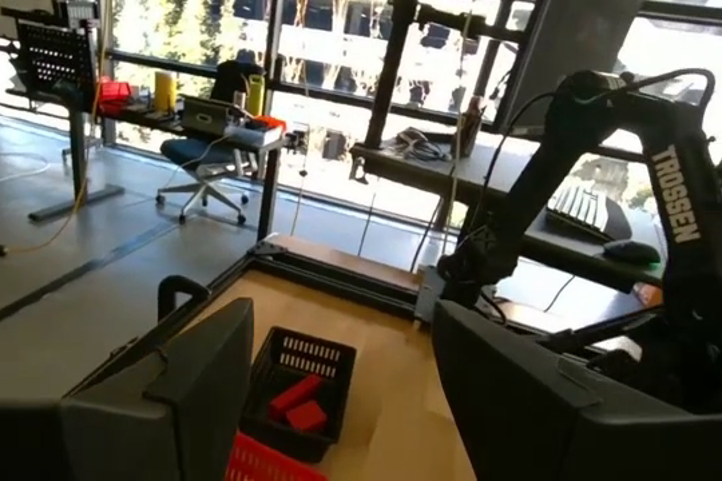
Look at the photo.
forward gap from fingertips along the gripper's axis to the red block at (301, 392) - 32 cm
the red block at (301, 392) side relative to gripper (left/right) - left
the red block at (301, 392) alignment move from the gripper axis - 1 cm left and 28 cm down
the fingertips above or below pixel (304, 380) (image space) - above
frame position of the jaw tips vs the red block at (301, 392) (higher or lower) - higher
